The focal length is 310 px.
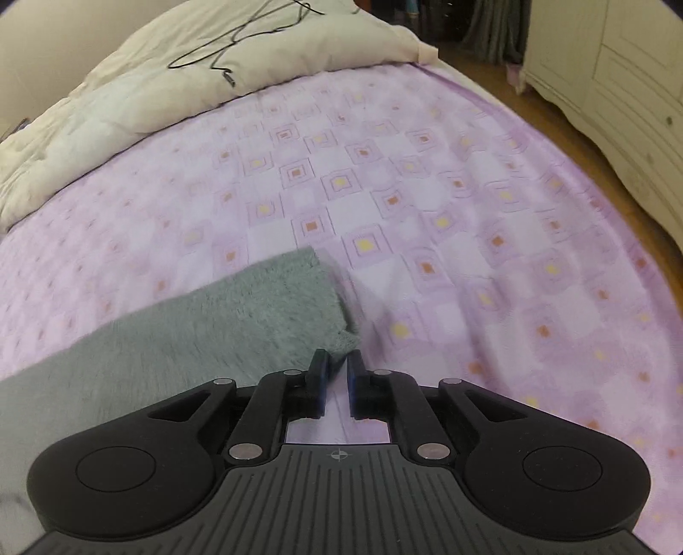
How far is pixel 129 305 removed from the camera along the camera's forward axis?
0.230 metres

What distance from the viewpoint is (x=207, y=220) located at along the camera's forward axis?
26.6 cm

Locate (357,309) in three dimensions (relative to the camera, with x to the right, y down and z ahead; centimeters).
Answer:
(0.9, 1.3, 20.0)

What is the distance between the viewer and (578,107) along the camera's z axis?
0.825 meters

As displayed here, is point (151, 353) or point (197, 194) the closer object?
point (151, 353)

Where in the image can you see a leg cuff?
(272, 307)

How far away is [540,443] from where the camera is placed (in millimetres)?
54

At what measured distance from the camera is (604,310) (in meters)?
0.165

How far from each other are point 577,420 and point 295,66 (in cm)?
53.0

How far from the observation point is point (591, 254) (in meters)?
0.188

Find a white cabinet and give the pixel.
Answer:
[618,85]

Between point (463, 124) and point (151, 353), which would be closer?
point (151, 353)

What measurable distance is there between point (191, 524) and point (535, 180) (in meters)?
0.303

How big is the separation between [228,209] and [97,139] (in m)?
0.388

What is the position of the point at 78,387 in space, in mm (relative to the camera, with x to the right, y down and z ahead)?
(-189, 72, 163)

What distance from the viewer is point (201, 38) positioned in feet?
1.476

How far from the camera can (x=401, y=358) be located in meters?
0.179

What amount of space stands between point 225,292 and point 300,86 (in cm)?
33.4

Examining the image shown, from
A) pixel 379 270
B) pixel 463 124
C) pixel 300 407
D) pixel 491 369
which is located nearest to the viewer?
pixel 300 407

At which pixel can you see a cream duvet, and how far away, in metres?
(192, 77), 0.378 metres
